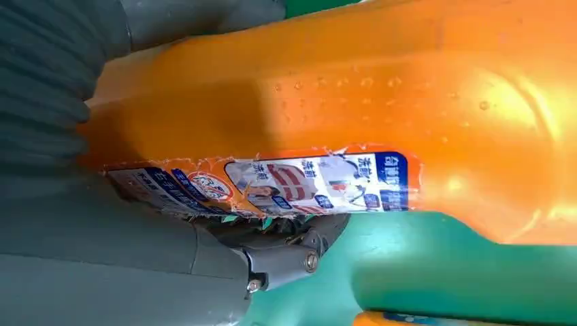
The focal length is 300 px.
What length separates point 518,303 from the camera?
0.573 feet
